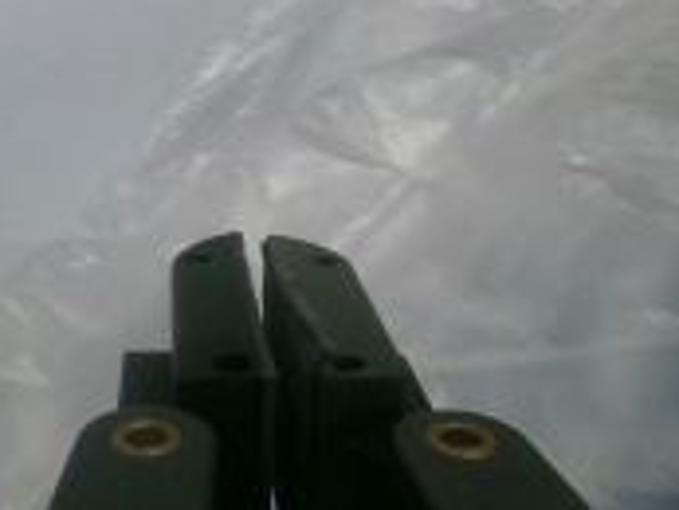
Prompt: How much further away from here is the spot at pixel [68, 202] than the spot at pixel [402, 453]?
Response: 7.3 centimeters

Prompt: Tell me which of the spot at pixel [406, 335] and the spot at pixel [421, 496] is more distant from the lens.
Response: the spot at pixel [406, 335]

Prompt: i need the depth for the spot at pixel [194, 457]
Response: 7.1 centimeters

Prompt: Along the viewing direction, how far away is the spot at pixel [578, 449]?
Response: 13.9 centimeters

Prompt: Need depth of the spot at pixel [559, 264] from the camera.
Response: 15.8 centimeters

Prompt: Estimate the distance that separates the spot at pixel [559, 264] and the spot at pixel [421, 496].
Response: 9.5 centimeters

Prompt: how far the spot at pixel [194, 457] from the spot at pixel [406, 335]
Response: 7.5 centimeters

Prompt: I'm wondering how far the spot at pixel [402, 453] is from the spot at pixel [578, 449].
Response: 7.3 centimeters

